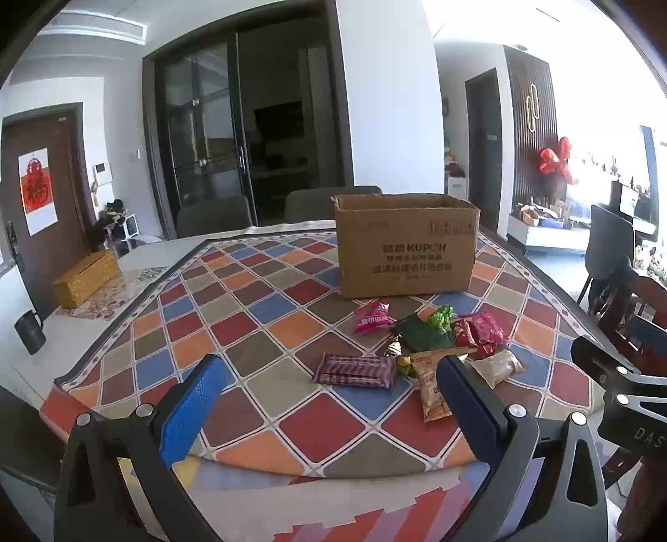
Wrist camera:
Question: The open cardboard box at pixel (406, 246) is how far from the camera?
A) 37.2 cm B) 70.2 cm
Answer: A

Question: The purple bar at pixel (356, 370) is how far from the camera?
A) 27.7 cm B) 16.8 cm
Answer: A

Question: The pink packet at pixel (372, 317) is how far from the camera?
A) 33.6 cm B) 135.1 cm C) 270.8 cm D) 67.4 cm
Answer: A

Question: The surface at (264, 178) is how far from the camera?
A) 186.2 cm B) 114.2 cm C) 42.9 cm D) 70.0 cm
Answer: A

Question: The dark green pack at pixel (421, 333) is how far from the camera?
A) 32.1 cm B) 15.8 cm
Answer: A

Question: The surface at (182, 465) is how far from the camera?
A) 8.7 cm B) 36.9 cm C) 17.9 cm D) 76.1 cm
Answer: C

